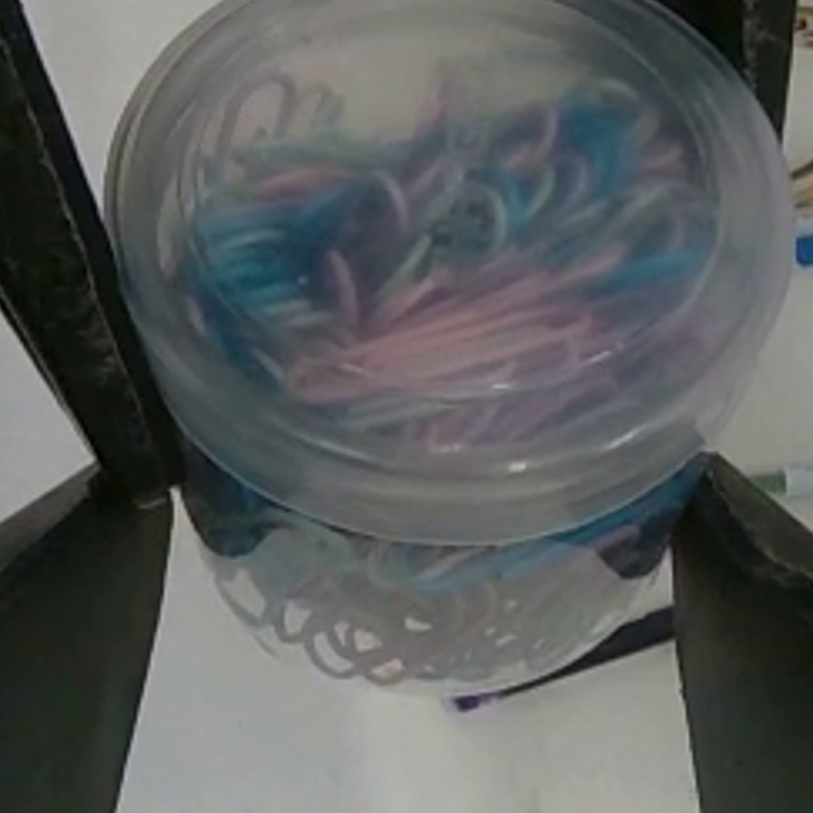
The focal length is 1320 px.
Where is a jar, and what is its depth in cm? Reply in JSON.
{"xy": [453, 209], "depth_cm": 11.8}
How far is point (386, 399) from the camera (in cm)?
10.7
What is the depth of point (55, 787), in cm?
11.0
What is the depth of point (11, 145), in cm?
9.7
